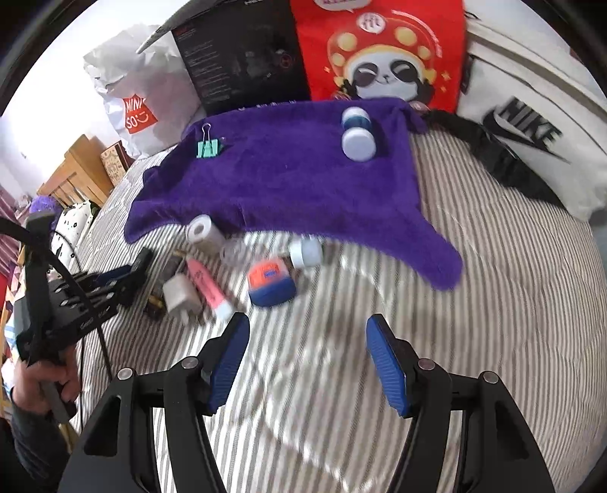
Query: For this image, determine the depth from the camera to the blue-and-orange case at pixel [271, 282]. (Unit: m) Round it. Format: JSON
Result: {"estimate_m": 0.17}
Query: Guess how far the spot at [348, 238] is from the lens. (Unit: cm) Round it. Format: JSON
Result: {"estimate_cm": 19}
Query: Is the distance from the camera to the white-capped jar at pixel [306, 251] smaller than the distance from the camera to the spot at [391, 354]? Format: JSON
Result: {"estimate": false}
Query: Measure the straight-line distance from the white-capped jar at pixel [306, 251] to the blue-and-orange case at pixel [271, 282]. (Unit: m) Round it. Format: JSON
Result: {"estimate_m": 0.04}
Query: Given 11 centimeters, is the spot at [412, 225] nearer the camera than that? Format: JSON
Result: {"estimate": false}
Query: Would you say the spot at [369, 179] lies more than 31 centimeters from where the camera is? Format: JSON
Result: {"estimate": false}
